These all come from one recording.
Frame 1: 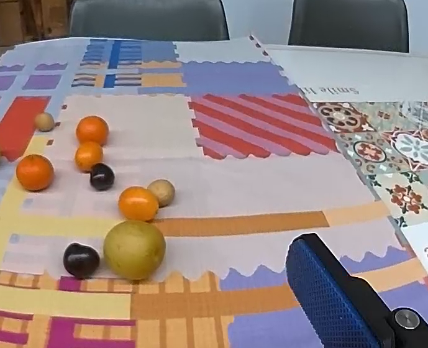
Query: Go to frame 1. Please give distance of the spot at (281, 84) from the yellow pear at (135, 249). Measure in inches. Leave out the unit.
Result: 17.9
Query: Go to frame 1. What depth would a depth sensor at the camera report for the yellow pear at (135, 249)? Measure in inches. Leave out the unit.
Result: 11.0
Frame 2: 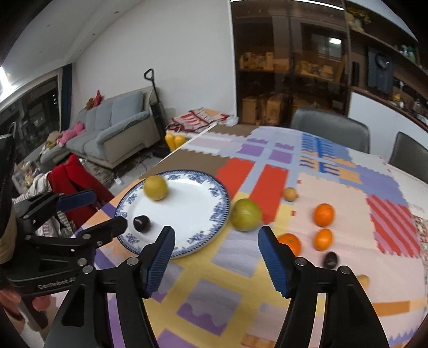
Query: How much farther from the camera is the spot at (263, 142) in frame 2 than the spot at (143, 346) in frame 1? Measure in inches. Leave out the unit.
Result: 9.4
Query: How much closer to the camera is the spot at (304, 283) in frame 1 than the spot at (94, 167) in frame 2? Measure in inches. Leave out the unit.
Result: 73.2
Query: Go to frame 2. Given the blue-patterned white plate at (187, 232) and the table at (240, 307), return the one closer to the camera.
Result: table
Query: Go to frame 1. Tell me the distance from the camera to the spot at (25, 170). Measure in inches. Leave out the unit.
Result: 14.0
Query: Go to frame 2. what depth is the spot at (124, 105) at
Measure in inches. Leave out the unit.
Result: 71.5
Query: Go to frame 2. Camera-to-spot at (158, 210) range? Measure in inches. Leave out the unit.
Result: 11.3
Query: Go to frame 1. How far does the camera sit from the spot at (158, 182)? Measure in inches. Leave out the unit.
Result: 14.4
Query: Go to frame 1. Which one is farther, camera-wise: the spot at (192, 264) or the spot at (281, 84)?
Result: spot at (281, 84)
